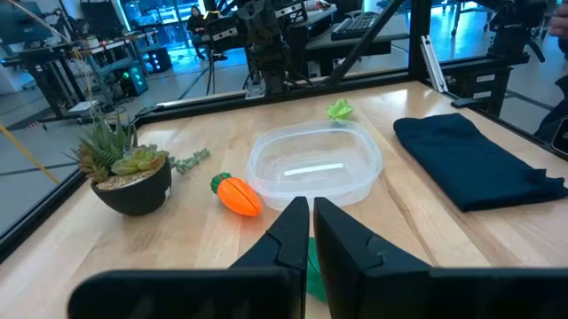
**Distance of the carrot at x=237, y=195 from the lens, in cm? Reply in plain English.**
About 35.4 cm.

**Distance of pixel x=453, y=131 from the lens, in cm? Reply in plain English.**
About 44.5 cm.

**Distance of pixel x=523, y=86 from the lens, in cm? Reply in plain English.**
About 260.8 cm.

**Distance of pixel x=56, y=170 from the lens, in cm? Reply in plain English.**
About 270.3 cm.

